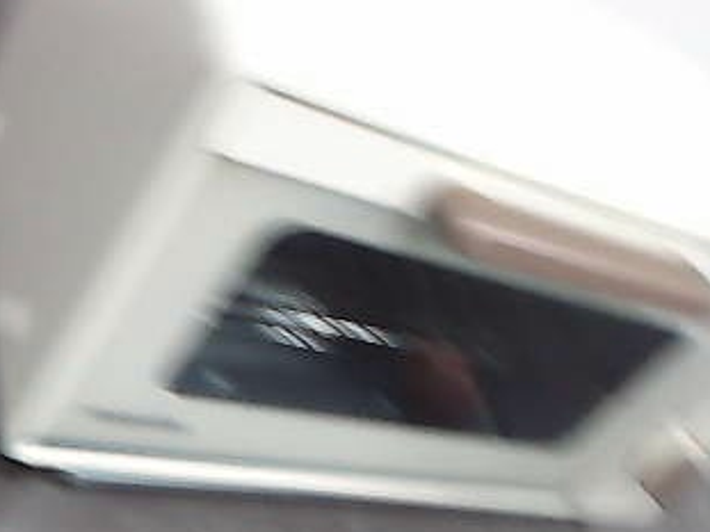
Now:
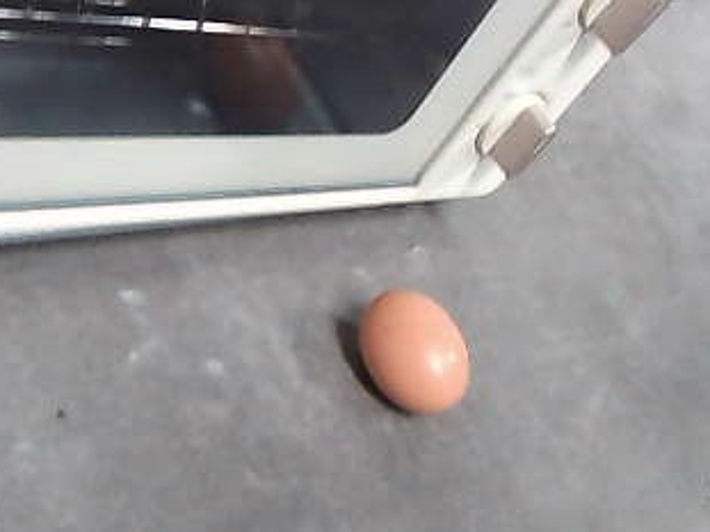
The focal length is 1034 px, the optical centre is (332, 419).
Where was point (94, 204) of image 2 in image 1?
[291, 469]
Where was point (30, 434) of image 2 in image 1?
out of view
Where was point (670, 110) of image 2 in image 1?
out of view
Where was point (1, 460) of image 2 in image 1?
out of view
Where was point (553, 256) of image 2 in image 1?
out of view
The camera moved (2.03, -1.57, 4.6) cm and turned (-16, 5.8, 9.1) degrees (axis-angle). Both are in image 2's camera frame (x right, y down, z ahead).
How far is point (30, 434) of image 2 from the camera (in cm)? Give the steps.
In image 1: out of view, so can't triangulate
Estimated depth: about 36.9 cm
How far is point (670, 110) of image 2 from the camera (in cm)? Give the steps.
In image 1: out of view, so can't triangulate
Estimated depth: about 79.4 cm
